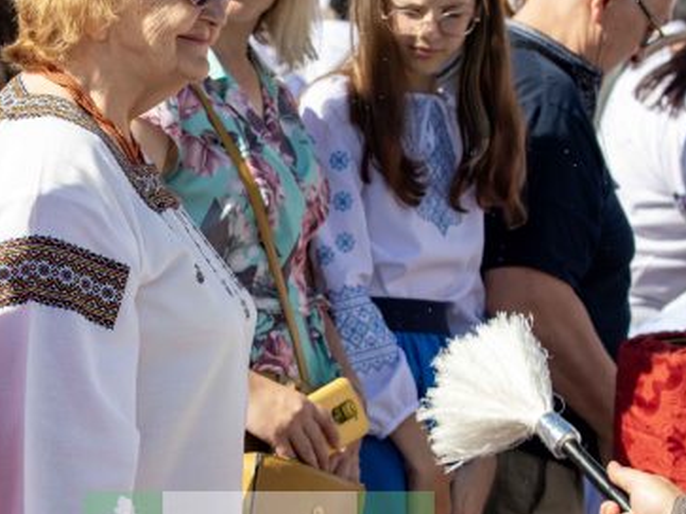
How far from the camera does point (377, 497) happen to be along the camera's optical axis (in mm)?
3591

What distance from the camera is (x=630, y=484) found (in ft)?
9.64

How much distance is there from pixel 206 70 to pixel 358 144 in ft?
3.15

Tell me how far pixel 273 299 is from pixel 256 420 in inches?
9.8

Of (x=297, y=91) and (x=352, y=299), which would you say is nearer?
(x=352, y=299)

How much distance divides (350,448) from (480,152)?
81cm

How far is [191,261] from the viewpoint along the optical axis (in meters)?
2.64

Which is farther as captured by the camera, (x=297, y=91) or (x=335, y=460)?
(x=297, y=91)

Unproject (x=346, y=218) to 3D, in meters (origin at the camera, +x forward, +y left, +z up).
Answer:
(3.63, -0.01, 0.08)

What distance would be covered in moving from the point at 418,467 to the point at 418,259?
1.44ft

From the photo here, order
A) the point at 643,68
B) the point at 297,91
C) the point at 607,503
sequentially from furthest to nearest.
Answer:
the point at 643,68
the point at 297,91
the point at 607,503

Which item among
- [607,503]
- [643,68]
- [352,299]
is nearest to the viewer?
[607,503]

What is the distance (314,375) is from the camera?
333 centimetres

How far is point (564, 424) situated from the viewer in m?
2.93

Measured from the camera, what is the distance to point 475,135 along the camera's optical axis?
384 centimetres

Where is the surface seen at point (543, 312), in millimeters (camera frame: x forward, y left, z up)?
(3932, -440, -122)

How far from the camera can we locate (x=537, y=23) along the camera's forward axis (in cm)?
441

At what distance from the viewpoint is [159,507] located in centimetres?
268

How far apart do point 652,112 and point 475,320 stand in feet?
6.45

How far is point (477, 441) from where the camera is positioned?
3068 millimetres

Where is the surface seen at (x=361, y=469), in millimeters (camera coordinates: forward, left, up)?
(3599, -38, -429)

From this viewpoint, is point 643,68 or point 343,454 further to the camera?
point 643,68

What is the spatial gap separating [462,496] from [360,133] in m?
0.80
